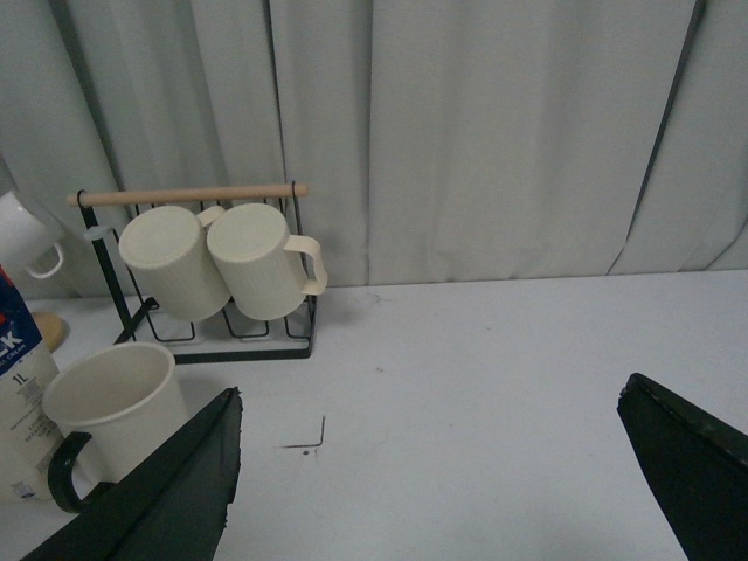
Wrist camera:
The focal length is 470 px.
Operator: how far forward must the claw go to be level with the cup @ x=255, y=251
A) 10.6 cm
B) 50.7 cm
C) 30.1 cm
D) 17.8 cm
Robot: C) 30.1 cm
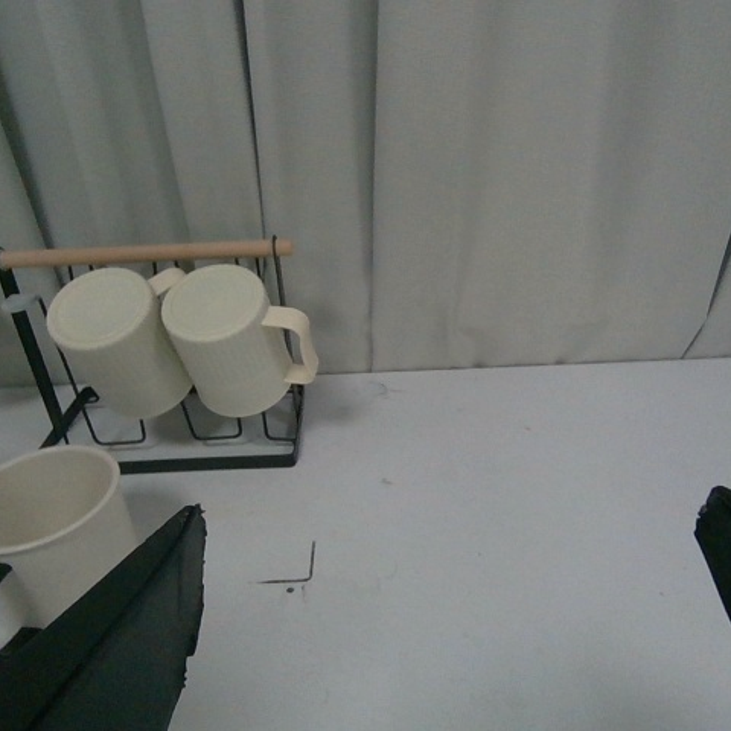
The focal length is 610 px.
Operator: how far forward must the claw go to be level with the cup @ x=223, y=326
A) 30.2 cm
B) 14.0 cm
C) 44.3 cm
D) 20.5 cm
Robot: A) 30.2 cm
